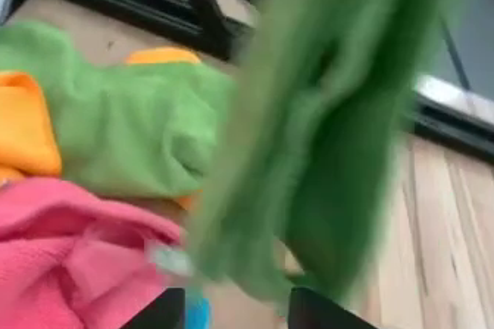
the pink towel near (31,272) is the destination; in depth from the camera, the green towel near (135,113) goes closer
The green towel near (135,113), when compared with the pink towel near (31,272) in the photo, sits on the right.
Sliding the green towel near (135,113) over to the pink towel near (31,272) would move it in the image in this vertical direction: down.
